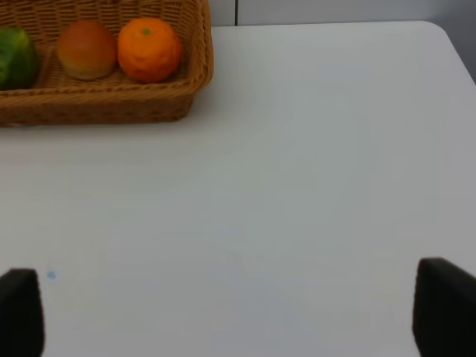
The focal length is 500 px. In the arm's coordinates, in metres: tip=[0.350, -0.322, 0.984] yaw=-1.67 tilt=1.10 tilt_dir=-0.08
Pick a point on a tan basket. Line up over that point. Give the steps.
Tan basket: pixel (72, 102)
Spot straight below the gripper: below the picture
Offset right in the picture ≈ -0.148 m
Offset up in the picture ≈ 0.309 m
Picture right, in the arm's axes = (cos(yaw), sin(yaw)) = (cos(-1.67), sin(-1.67)) = (-0.099, -0.995)
Picture up, in the arm's axes = (-sin(yaw), cos(yaw)) = (0.995, -0.099)
Move = offset right * picture right + offset up * picture up = -0.148 * (-0.099, -0.995) + 0.309 * (0.995, -0.099) = (0.322, 0.117) m
New position = tip + move = (0.350, -0.322) + (0.322, 0.117) = (0.672, -0.205) m
Distance to move = sqrt(0.322^2 + 0.117^2) = 0.343 m
Lined up to begin with (within 0.02 m)? 0.343 >= 0.02, so no
